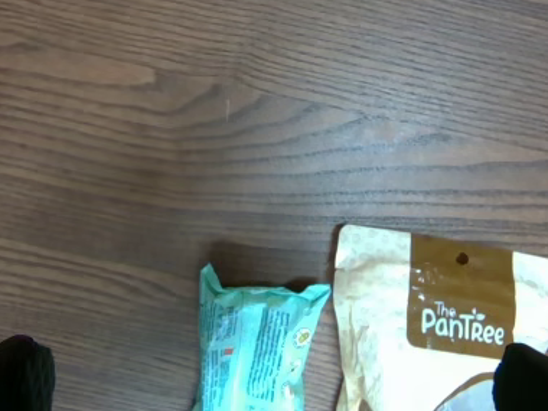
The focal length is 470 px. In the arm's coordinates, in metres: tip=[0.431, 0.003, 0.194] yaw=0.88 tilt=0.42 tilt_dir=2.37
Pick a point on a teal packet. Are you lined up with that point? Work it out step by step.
Teal packet: pixel (257, 322)
Where the gripper would land: (257, 240)
Gap right in the image: about -0.001 m
Gap up in the image: about -0.043 m
Image right, in the arm's axes = (cos(yaw), sin(yaw)) = (cos(0.88), sin(0.88)) = (0.637, 0.771)
Image up, in the arm's axes = (-sin(yaw), cos(yaw)) = (-0.771, 0.637)
Move = gap right * image right + gap up * image up = -0.001 * (0.637, 0.771) + (-0.043) * (-0.771, 0.637) = (0.033, -0.028) m
Goal = tip + move = (0.431, 0.003) + (0.033, -0.028) = (0.464, -0.025) m
Distance to move = sqrt(0.033^2 + (-0.028)^2) = 0.043 m
Lined up (within 0.02 m)? 0.043 >= 0.02, so no
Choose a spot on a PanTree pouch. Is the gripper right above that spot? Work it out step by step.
PanTree pouch: pixel (439, 299)
Where the gripper would land: (257, 240)
Gap right in the image: about 0.106 m
Gap up in the image: about -0.031 m
Image right, in the arm's axes = (cos(yaw), sin(yaw)) = (cos(0.88), sin(0.88)) = (0.637, 0.771)
Image up, in the arm's axes = (-sin(yaw), cos(yaw)) = (-0.771, 0.637)
Move = gap right * image right + gap up * image up = 0.106 * (0.637, 0.771) + (-0.031) * (-0.771, 0.637) = (0.091, 0.062) m
Goal = tip + move = (0.431, 0.003) + (0.091, 0.062) = (0.522, 0.065) m
Distance to move = sqrt(0.091^2 + 0.062^2) = 0.110 m
Lined up (within 0.02 m)? 0.110 >= 0.02, so no
